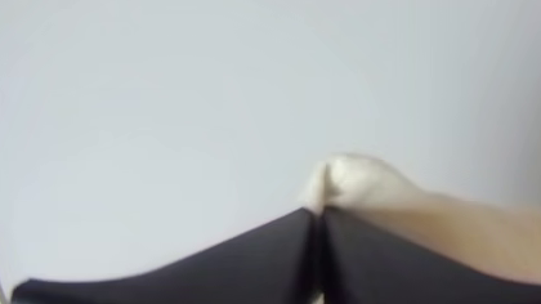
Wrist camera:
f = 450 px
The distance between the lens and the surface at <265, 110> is 59.0 centimeters.
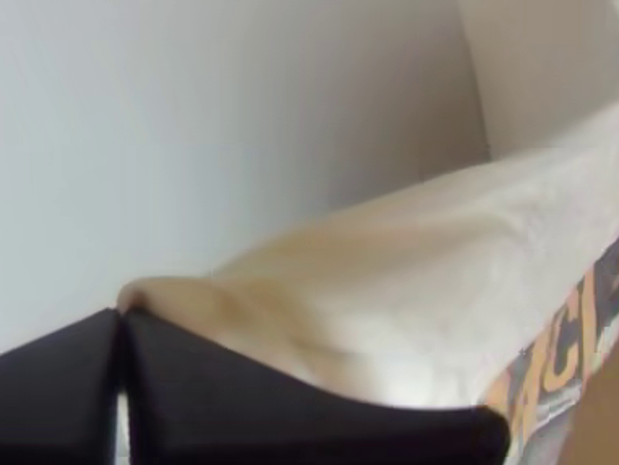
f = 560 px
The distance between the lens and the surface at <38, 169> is 48.1 centimeters.
